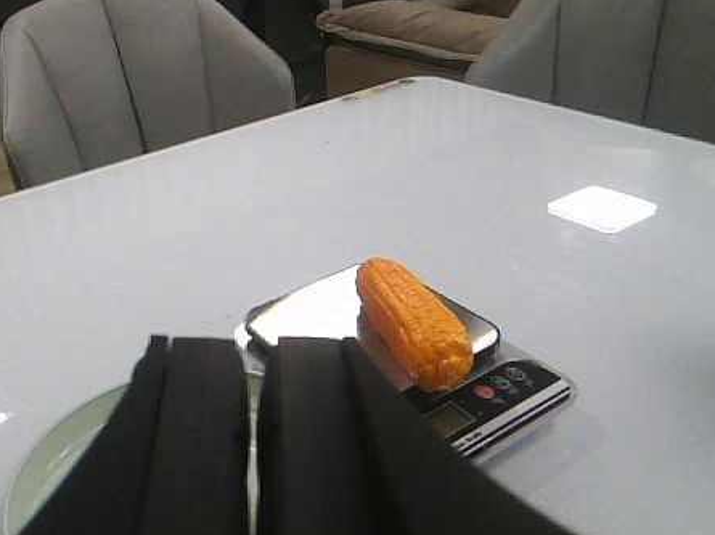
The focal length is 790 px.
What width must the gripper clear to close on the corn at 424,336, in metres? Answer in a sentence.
The span of the corn at 424,336 from edge to edge is 0.044 metres.

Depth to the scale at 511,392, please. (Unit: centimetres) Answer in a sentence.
From where the picture was taken, the scale at 511,392 is about 50.0 centimetres away.

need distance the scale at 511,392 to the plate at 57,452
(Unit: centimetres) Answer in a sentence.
The segment joining the scale at 511,392 and the plate at 57,452 has a length of 28.6 centimetres.

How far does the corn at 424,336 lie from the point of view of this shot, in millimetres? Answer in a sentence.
The camera sees the corn at 424,336 at a depth of 476 millimetres.

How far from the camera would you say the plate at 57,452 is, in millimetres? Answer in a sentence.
The range from the camera to the plate at 57,452 is 488 millimetres.

